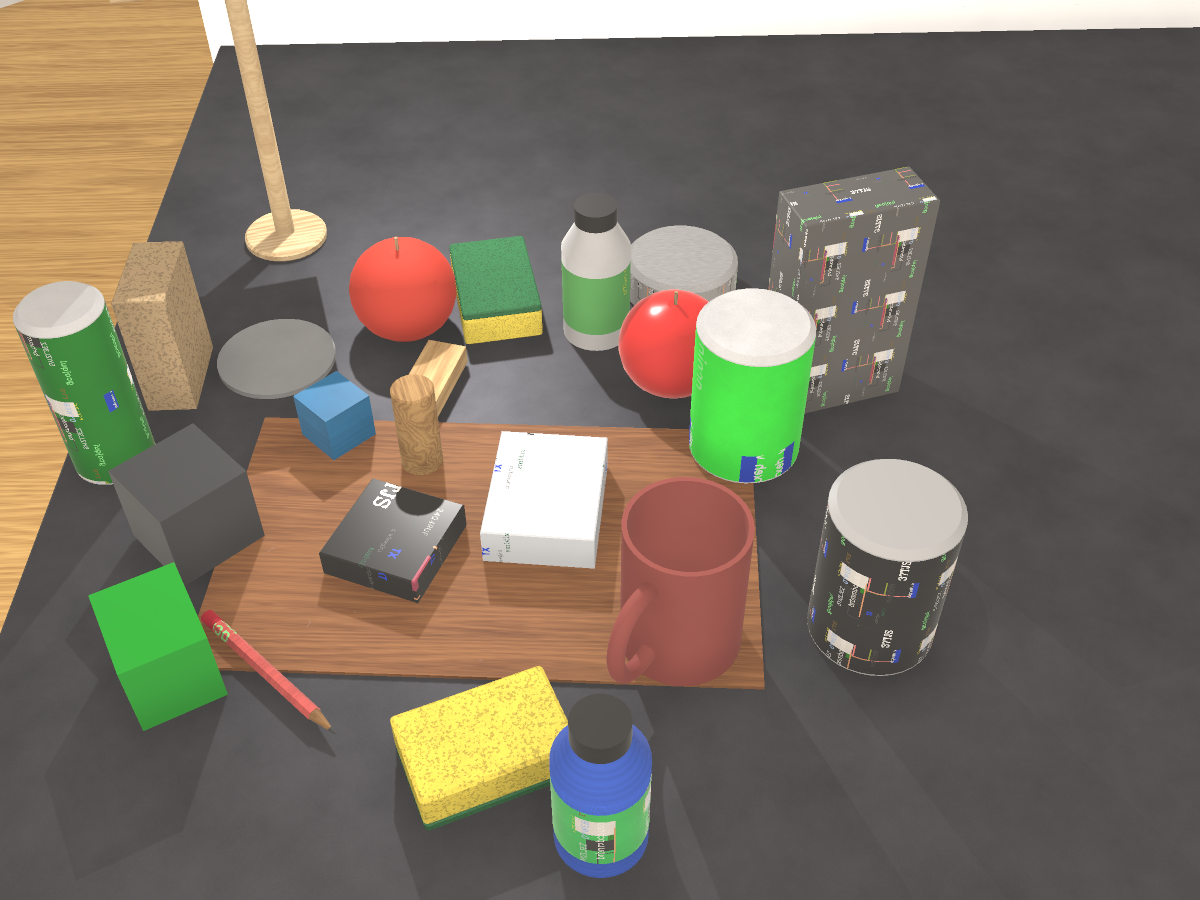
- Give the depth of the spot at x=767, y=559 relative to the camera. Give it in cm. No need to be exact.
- 80 cm
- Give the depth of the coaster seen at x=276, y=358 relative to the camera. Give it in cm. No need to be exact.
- 93 cm
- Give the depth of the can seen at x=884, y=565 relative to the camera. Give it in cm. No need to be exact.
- 66 cm
